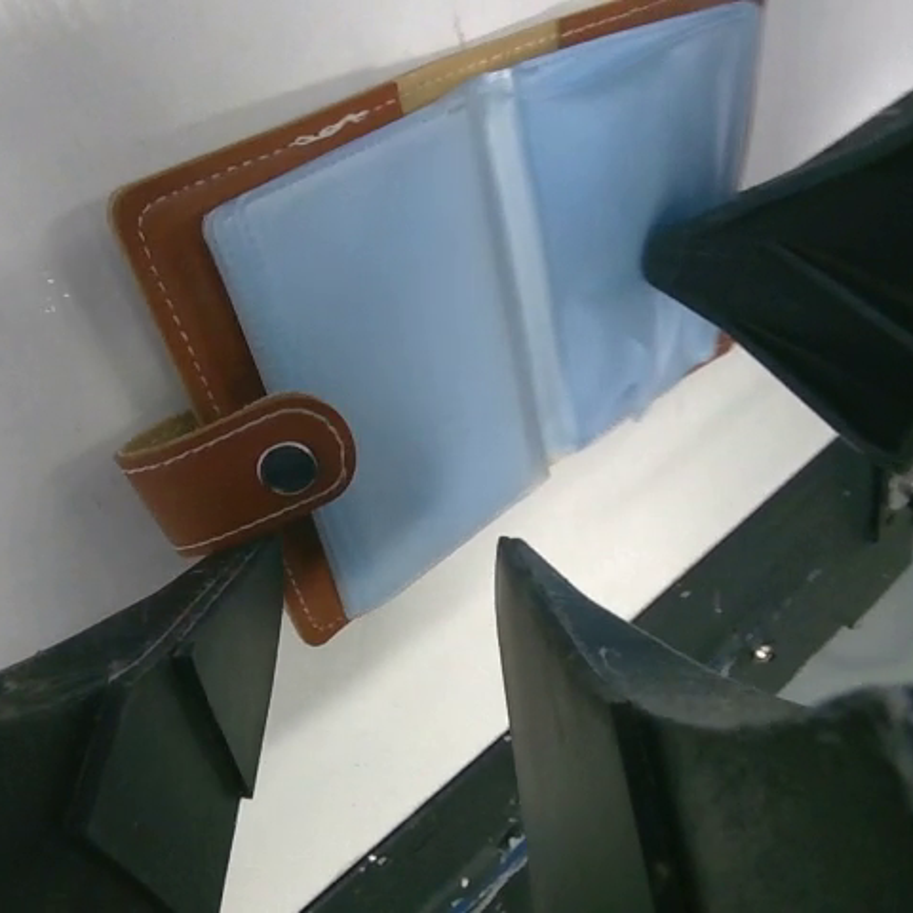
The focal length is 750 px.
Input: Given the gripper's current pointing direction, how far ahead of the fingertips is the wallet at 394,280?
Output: 3.6 cm
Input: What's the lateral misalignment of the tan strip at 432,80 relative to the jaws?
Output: 0.7 cm right
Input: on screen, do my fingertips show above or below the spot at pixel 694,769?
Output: above
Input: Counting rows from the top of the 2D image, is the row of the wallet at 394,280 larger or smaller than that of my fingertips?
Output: smaller
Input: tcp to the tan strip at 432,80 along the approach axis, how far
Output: 6.1 cm
